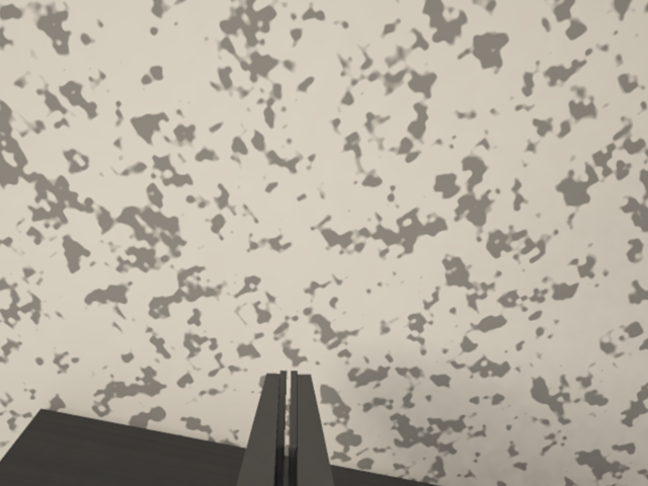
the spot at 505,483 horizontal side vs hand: right
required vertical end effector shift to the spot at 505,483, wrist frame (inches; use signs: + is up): -2.0
